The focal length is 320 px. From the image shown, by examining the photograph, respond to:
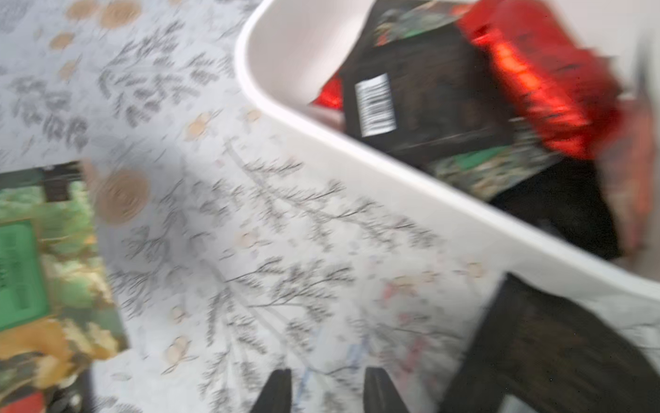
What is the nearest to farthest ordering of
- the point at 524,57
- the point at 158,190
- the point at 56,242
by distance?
the point at 56,242
the point at 524,57
the point at 158,190

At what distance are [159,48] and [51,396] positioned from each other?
24.1 cm

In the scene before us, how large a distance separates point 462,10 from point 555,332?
18.9 centimetres

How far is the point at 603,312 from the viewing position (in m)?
0.17

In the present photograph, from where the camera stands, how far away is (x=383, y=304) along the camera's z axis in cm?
17.7

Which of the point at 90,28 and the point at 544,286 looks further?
the point at 90,28

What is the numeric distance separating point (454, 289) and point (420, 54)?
0.421 feet

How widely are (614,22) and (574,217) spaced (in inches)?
4.45

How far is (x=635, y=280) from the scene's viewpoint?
4.40 inches

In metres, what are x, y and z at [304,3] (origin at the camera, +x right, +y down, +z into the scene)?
(-0.016, -0.120, 0.200)

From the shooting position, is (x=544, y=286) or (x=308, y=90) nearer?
(x=544, y=286)

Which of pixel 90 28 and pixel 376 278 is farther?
pixel 90 28

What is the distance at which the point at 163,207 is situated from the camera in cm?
20.9

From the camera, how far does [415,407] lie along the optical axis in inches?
6.21

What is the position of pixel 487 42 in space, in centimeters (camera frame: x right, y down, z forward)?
(7.7, -7.5, 15.5)

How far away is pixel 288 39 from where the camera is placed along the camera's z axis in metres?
0.20

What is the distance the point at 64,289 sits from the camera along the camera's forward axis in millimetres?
116

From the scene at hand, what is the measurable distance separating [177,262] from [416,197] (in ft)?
0.48

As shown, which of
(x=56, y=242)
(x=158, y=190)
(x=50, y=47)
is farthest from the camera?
(x=50, y=47)

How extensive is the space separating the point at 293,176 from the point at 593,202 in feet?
0.55

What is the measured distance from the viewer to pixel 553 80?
14.6 centimetres

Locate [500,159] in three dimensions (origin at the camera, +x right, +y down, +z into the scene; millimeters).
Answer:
(88, -22, 163)

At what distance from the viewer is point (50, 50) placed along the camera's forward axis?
0.904 ft
